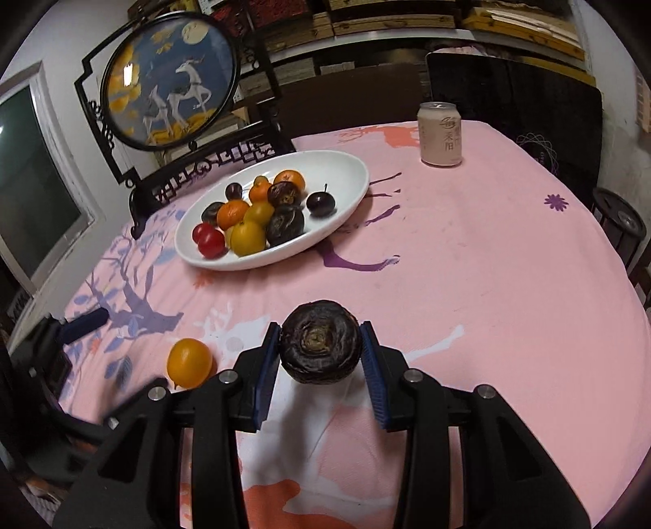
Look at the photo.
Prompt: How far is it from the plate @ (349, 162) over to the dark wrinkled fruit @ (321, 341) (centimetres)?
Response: Approximately 26.7 centimetres

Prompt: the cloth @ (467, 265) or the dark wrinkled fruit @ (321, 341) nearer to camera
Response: The dark wrinkled fruit

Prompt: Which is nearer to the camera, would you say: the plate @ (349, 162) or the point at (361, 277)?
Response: The point at (361, 277)

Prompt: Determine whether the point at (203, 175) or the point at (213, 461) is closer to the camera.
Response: The point at (213, 461)

